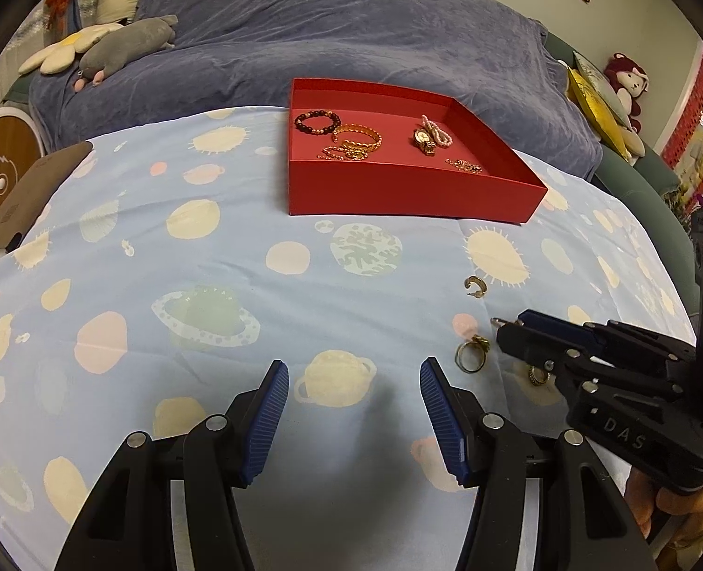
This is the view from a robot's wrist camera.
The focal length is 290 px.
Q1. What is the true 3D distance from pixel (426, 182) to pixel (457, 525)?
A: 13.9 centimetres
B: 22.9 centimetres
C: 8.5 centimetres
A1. B

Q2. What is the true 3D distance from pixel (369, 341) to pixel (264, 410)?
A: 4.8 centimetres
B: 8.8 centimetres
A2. B

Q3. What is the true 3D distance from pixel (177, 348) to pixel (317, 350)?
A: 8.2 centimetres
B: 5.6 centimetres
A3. A

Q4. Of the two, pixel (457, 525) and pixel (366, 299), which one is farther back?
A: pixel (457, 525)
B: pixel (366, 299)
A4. B

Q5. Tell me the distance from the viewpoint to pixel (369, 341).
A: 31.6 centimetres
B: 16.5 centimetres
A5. B

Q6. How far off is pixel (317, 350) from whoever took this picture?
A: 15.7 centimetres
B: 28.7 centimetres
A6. A

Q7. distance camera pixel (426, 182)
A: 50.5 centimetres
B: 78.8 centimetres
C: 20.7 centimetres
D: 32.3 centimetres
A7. C

